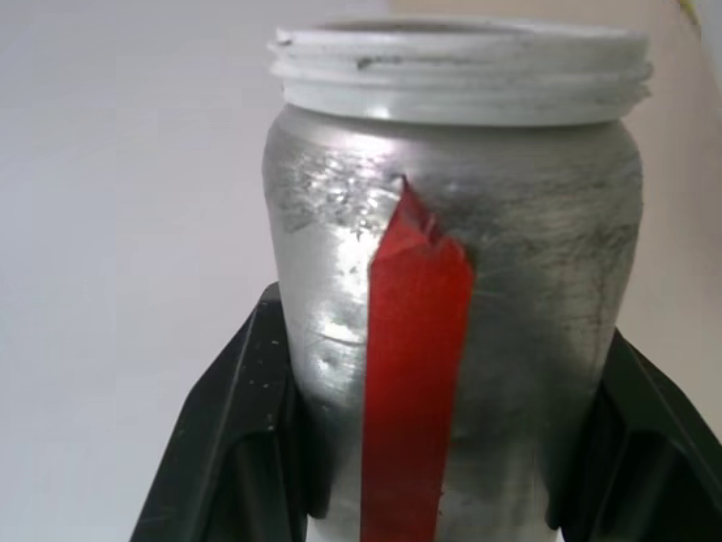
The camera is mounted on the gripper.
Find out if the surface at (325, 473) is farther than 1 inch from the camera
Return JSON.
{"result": true}
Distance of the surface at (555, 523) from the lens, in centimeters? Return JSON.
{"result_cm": 7.3}
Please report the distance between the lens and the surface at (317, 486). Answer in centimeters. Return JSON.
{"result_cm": 7.1}
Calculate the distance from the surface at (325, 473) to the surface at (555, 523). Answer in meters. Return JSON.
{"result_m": 0.034}
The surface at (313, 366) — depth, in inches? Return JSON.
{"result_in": 2.5}
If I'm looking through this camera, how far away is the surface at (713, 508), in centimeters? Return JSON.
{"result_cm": 5.7}
